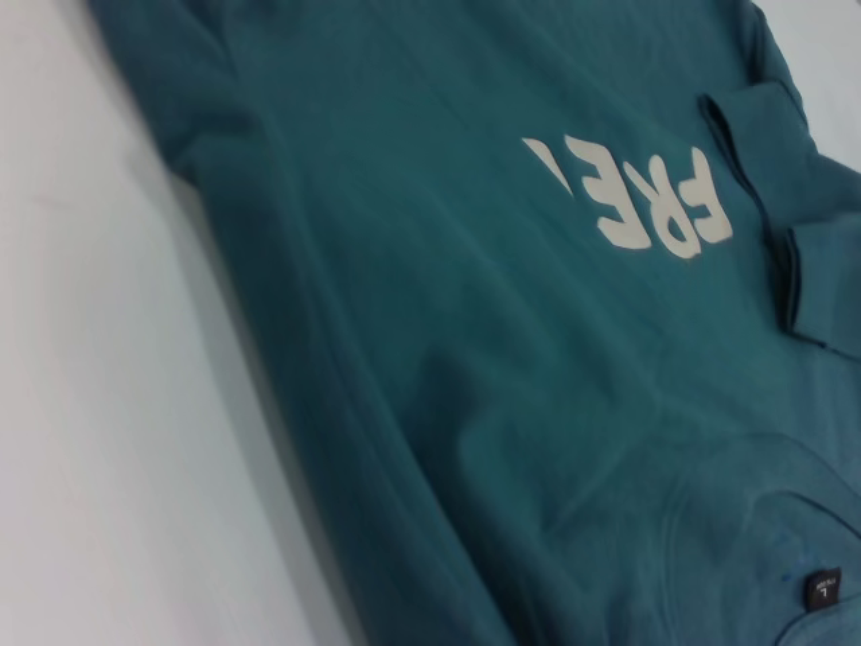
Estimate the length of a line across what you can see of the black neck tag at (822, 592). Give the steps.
True span ≈ 1.5 cm
Edges: (822, 569), (822, 608)
Span in pixels = 608 − 569 = 39 px
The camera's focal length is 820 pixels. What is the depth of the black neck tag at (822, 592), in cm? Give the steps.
Distance from the camera = focal length × true span ÷ span in pixels = 820 × 1.5 ÷ 39 = 31.5 cm
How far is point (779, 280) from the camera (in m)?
0.42
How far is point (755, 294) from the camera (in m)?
0.40
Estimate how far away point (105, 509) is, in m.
0.17
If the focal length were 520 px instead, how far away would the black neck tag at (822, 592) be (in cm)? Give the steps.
Distance from the camera = focal length × true span ÷ span in pixels = 520 × 1.5 ÷ 39 = 20.0 cm
